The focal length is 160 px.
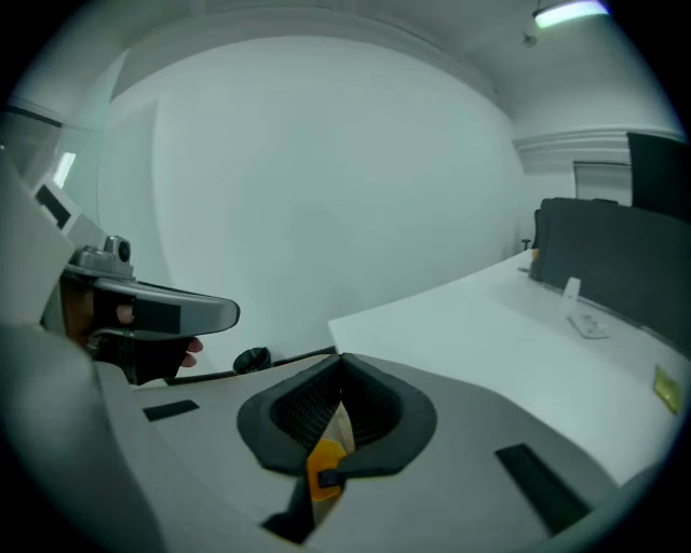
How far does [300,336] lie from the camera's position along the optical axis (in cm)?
109.1

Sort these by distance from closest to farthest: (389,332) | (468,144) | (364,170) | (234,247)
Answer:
(389,332), (234,247), (364,170), (468,144)

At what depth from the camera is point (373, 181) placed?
97.2cm

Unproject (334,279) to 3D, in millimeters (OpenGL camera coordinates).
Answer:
(-67, -41, -1062)

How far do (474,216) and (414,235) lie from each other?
78.5cm

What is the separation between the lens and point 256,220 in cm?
83.6

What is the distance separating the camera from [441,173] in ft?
3.514

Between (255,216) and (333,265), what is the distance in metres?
0.547

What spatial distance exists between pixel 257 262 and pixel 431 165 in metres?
1.411

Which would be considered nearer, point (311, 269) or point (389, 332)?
point (389, 332)

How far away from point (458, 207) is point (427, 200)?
37.7 cm

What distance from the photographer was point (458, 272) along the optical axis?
140.2cm

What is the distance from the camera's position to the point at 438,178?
1080mm

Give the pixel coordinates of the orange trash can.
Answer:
(323,471)

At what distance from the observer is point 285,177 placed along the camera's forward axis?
822 mm

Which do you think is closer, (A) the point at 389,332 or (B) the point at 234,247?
(A) the point at 389,332

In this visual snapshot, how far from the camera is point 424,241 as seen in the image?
119.6cm

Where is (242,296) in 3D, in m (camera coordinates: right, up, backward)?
(-0.628, -0.146, -0.905)
